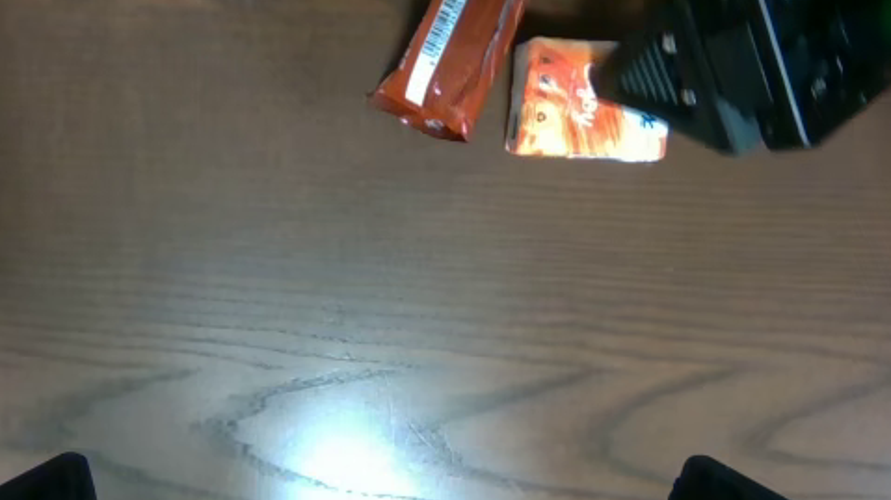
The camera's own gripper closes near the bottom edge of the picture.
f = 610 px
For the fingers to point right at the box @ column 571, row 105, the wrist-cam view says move up.
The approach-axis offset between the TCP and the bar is 224 mm.
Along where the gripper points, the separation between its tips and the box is 216 mm.
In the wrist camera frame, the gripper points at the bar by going up.
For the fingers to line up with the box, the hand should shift 89 mm right.
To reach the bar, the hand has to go right.
